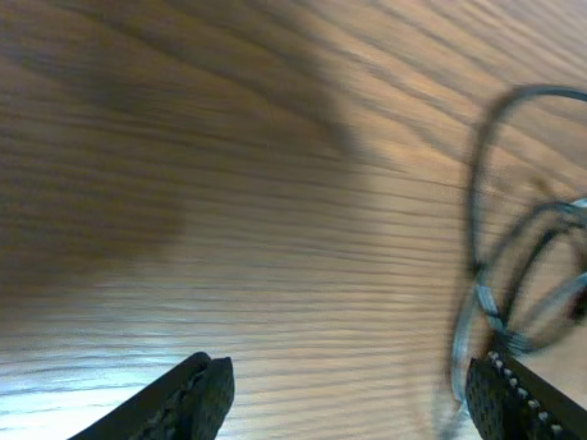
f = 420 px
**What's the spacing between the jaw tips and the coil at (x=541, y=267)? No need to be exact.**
About 18 cm straight-line.

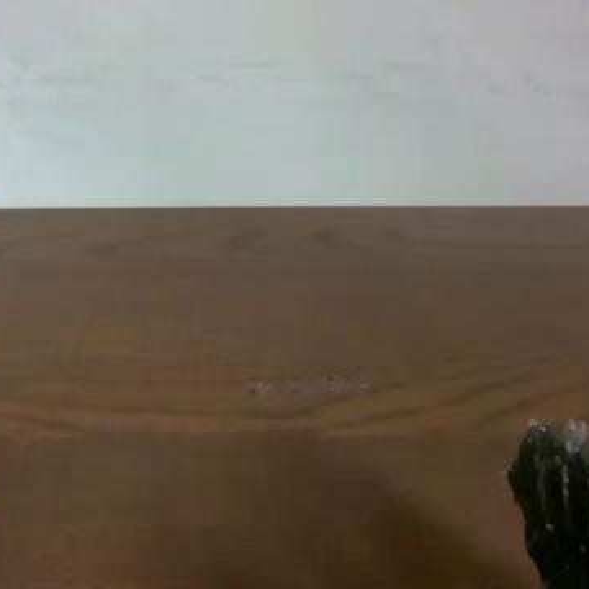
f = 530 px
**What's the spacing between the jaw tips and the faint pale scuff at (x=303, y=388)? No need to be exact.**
About 27 cm straight-line.

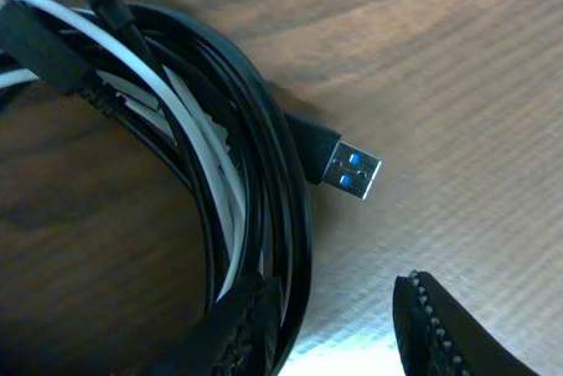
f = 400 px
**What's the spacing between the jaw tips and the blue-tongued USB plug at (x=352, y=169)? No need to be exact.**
About 4 cm straight-line.

